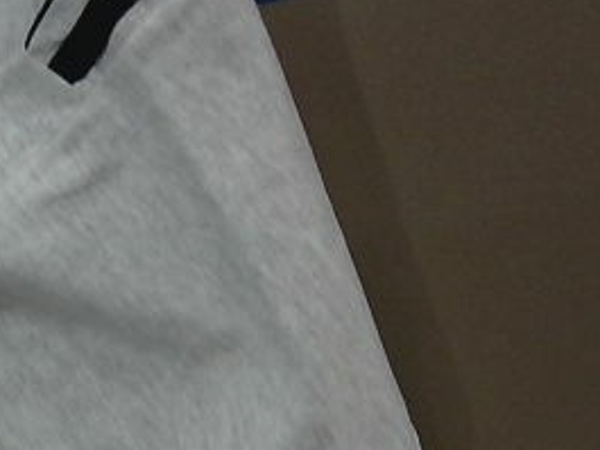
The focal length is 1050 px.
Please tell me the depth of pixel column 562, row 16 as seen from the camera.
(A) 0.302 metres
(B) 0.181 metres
(A)
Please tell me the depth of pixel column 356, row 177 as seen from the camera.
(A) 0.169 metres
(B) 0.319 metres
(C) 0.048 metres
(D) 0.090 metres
(B)
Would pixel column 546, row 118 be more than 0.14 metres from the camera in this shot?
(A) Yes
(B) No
(A)
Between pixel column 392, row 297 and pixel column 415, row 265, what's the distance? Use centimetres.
1.2 centimetres
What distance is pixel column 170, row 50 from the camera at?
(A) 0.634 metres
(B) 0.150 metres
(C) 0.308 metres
(C)
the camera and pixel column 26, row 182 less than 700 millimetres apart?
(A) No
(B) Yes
(B)
